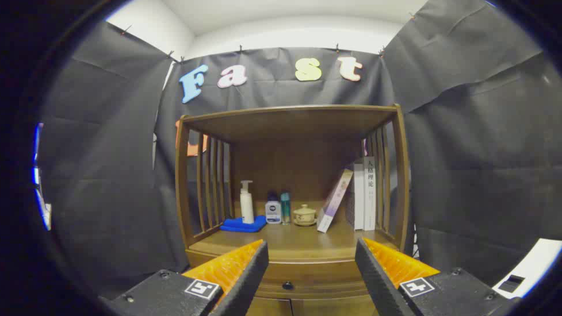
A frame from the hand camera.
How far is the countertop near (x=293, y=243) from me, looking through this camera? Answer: It's roughly 468 mm from the lens.
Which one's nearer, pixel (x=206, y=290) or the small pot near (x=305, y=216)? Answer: Pretty sure it's pixel (x=206, y=290).
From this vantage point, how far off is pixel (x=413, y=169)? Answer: About 902 mm.
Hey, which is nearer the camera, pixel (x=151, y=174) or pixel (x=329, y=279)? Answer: Pixel (x=329, y=279), it seems.
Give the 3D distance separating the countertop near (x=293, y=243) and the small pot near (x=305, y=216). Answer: Close to 174 mm.
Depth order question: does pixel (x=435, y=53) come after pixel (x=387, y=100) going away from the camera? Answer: no
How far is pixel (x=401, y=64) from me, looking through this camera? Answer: It's 968 mm away.
